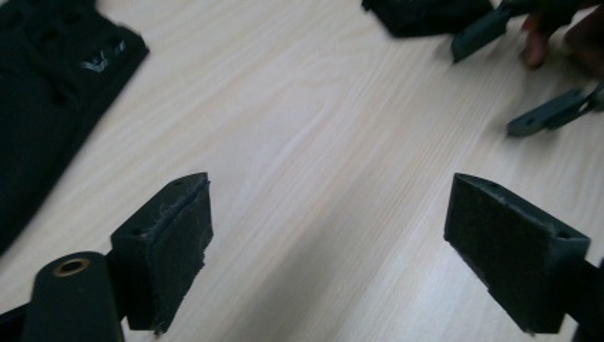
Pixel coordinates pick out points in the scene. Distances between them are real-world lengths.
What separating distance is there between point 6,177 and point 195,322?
117 mm

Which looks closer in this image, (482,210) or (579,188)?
(482,210)

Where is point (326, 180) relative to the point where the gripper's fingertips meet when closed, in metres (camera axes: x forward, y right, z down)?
(0.067, 0.005, -0.002)

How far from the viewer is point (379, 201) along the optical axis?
178 millimetres

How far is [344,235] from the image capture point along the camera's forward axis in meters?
0.166

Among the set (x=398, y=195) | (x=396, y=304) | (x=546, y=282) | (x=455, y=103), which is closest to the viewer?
(x=546, y=282)

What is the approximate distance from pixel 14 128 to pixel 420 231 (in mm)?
223

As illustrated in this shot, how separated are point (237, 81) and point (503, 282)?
0.185 m

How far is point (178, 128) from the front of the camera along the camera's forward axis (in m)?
0.186

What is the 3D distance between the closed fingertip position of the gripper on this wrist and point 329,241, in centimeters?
5.9

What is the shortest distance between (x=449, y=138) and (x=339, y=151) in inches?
3.00

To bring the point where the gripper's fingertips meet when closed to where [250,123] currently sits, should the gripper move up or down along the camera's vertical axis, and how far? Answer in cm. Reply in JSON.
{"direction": "up", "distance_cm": 3.7}

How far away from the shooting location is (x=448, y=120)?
0.211 m

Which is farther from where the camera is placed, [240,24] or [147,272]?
[240,24]

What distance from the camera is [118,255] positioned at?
0.202 feet

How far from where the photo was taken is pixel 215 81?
0.206 meters

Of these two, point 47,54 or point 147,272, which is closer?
point 147,272

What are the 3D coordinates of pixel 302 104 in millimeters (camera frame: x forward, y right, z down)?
(205, 0, -44)

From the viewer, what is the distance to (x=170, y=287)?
0.227ft

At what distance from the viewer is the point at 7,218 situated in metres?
0.144

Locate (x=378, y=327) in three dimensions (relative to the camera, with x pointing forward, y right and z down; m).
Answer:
(0.147, 0.036, 0.074)

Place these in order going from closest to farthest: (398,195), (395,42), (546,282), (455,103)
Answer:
(546,282) → (398,195) → (455,103) → (395,42)

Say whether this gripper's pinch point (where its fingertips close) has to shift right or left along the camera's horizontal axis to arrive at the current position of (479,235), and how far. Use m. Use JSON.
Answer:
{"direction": "right", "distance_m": 0.036}

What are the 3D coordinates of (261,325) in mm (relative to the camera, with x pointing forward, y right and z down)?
(143, -19, 71)

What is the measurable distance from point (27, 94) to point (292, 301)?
0.596 feet

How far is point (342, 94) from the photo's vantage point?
0.696 feet

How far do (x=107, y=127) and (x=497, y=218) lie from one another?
19.7 cm
